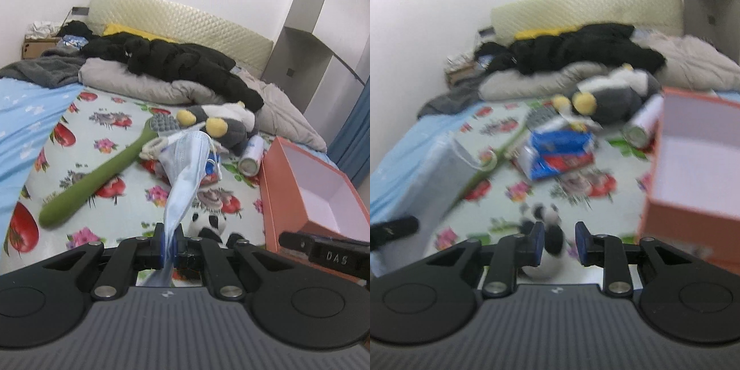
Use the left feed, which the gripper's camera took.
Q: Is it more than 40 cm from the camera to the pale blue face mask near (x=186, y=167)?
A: no
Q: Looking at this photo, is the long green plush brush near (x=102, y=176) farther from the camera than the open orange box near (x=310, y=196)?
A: no
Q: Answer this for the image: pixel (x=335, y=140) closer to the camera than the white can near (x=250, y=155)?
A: no
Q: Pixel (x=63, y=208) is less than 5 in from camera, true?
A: no
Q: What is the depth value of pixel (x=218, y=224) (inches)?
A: 12.7 in
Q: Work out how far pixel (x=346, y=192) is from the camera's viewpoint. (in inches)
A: 21.0 in
